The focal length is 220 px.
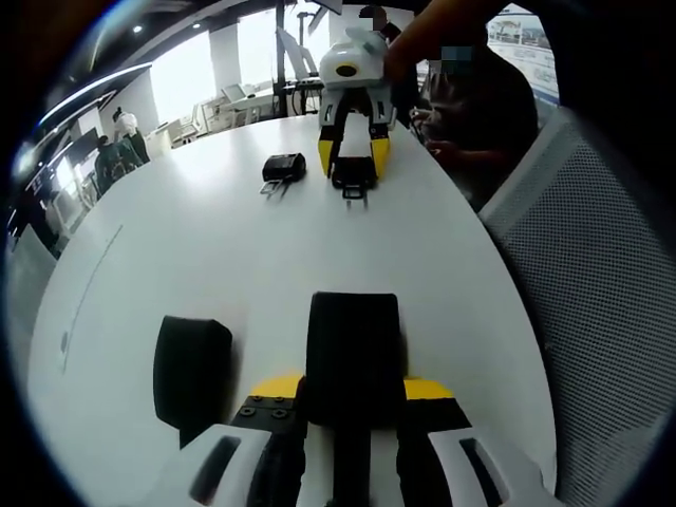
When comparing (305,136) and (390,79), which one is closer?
(390,79)

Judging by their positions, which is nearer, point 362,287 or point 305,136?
point 362,287

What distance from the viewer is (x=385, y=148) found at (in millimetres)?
231

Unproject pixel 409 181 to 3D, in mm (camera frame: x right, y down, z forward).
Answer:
(72, -111, 255)

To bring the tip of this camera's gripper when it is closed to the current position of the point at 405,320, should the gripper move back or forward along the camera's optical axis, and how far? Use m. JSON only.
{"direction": "forward", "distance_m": 0.030}

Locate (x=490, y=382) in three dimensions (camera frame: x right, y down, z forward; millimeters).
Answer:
(93, 74, 114)

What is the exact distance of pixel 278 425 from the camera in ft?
0.202

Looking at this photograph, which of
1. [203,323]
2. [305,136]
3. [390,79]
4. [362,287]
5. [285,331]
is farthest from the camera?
[305,136]

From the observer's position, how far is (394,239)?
19.2cm

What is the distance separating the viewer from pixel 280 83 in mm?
595

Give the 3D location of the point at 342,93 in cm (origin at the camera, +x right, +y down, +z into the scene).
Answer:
(-1.1, -23.2, 22.5)

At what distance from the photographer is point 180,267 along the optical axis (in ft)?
0.567

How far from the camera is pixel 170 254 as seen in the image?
185mm

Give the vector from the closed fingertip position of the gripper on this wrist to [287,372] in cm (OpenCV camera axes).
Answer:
(-4.2, 0.3, 0.8)

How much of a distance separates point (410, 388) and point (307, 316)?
0.273 feet

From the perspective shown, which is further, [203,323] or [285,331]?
[285,331]

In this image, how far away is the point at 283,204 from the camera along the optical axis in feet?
0.738

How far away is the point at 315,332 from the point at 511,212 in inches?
9.09

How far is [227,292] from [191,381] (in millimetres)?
82

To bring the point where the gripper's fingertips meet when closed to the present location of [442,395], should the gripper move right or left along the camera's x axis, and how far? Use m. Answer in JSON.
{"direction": "right", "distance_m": 0.035}

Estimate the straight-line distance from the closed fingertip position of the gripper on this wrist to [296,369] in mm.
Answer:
38

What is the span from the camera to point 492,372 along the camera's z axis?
4.67 inches

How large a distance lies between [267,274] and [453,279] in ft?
0.483

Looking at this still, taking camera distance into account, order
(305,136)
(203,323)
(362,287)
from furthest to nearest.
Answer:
(305,136), (362,287), (203,323)

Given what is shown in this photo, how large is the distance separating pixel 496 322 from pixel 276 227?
8.19 inches

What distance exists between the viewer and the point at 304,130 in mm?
398

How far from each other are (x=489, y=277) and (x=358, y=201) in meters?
0.148
